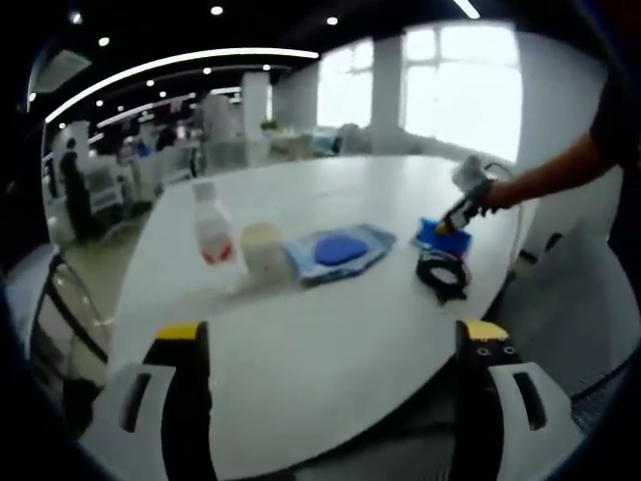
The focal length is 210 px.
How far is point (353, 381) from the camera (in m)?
0.196
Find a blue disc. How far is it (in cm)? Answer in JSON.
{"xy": [337, 250], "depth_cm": 40.2}
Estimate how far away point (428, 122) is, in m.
2.367
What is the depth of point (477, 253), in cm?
41.8
